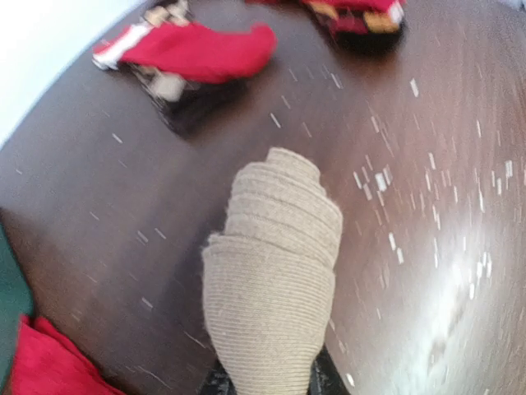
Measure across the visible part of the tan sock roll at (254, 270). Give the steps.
True span ~ 4.2 cm
Edges: (203, 264), (334, 280)
Span in the image = sqrt((334 - 203)**2 + (280 - 264)**2) = 132 px
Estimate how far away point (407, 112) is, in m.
0.19
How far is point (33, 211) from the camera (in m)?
0.22
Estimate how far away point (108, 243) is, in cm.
18.4
